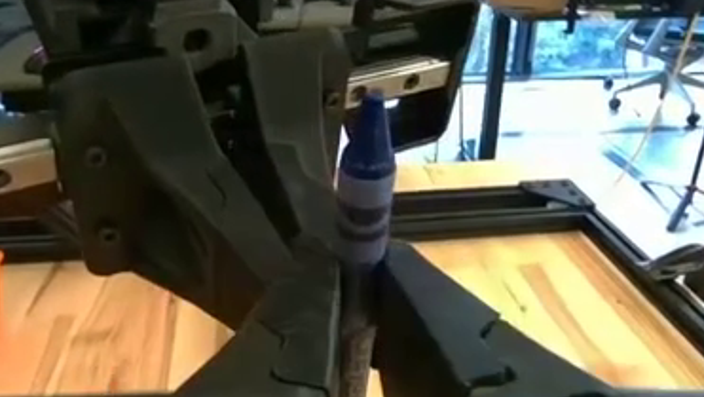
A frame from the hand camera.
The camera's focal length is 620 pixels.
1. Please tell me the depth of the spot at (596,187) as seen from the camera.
Estimated at 278.0 centimetres.
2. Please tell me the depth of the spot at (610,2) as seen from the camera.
Estimated at 214.2 centimetres.
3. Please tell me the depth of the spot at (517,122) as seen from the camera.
Estimated at 347.0 centimetres.
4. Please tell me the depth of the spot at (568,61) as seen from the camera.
Estimated at 383.3 centimetres.
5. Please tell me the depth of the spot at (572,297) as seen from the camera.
Estimated at 56.1 centimetres.
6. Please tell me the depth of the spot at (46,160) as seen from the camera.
Estimated at 14.4 centimetres.
